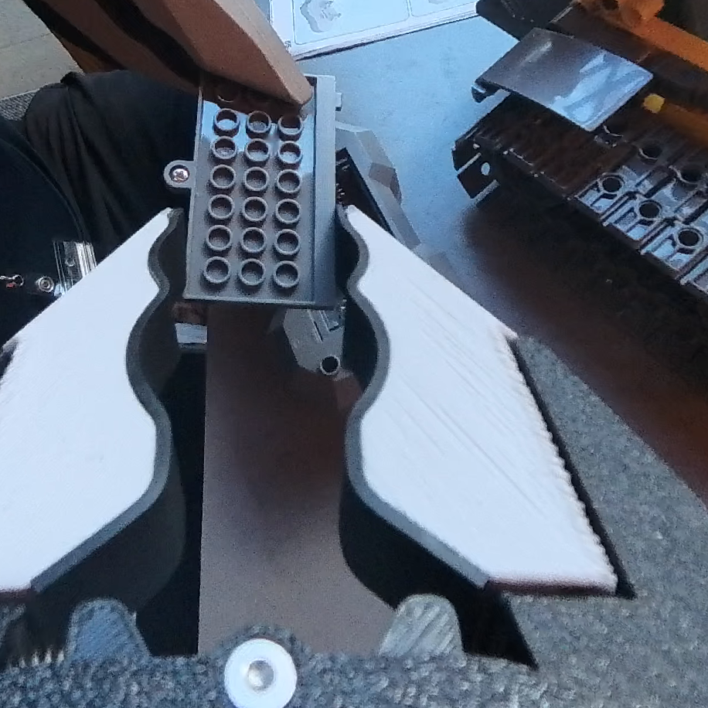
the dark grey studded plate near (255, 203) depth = 143 mm
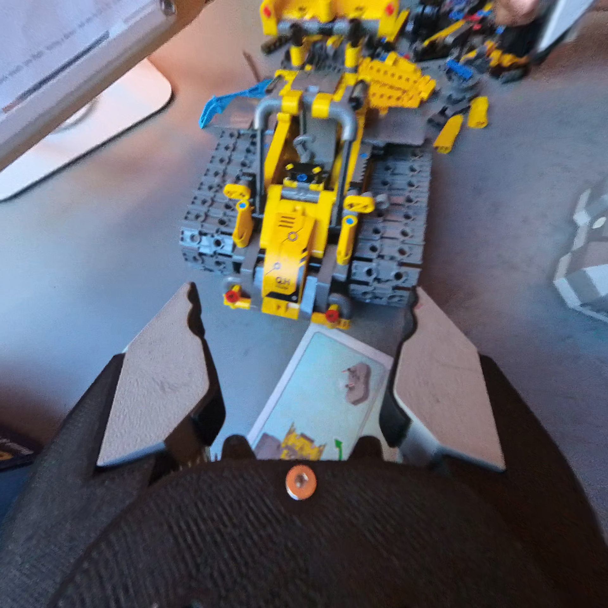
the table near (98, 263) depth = 221 mm
